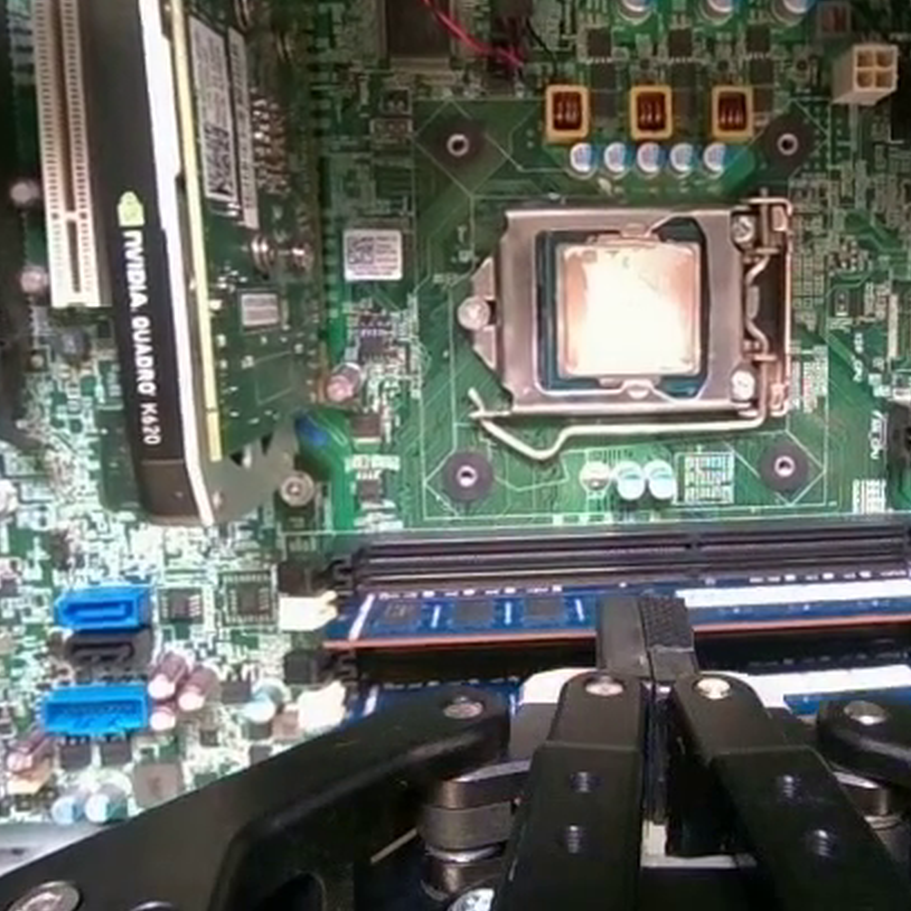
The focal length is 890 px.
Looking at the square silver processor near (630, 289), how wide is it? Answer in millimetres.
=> 32 millimetres
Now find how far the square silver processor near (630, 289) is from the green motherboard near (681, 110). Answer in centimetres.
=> 4.2 centimetres
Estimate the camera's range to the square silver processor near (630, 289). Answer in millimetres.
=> 199 millimetres
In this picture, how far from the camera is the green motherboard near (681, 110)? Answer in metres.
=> 0.199 metres
